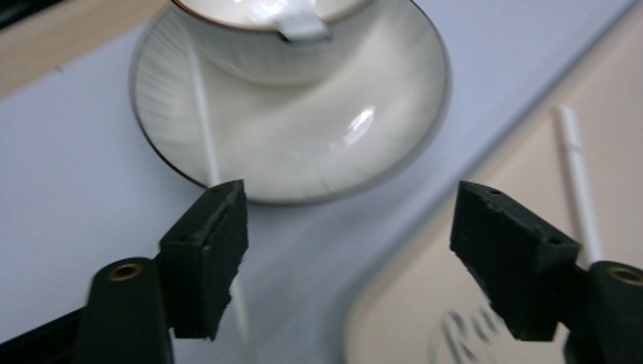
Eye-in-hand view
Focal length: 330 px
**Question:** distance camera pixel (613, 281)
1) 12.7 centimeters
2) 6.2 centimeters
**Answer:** 2)

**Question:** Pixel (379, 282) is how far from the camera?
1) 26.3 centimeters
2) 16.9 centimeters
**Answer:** 2)

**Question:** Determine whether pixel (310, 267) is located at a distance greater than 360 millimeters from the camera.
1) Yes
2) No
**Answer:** 2)

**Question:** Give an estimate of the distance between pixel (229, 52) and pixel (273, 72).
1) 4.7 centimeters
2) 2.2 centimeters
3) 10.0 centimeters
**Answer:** 2)

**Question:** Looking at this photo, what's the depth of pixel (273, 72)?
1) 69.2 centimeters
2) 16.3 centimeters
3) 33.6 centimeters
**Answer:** 2)

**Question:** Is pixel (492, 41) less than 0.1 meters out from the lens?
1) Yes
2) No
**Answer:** 2)

